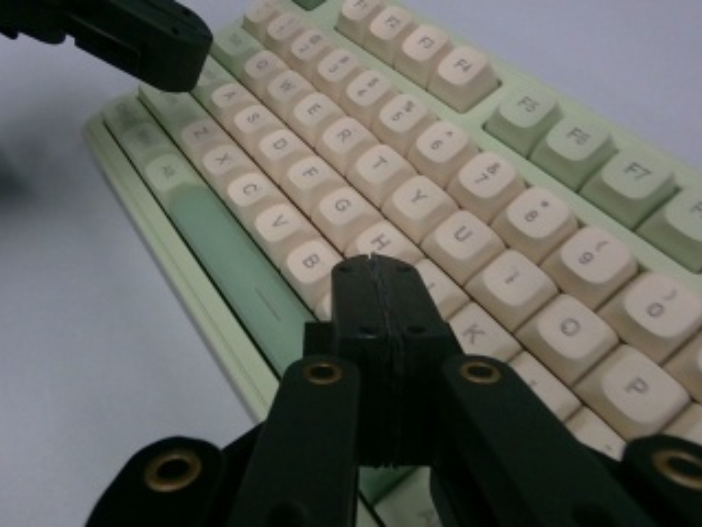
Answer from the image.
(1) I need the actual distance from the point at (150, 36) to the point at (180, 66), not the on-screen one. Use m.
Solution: 0.012
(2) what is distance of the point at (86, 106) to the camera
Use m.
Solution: 0.245
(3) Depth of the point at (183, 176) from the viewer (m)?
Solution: 0.171
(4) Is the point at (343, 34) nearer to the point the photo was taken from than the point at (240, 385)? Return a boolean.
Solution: false
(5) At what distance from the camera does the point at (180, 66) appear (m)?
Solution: 0.152
